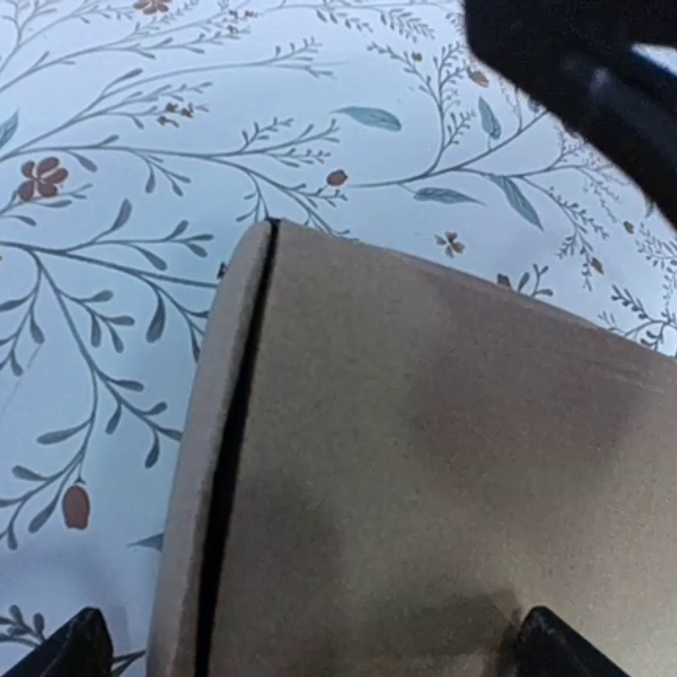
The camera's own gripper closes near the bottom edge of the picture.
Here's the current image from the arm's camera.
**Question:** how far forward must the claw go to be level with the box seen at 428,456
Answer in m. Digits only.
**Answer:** 0.017

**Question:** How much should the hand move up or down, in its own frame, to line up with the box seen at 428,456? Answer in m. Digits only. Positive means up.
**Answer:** 0.033

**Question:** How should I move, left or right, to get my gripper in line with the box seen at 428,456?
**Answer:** right

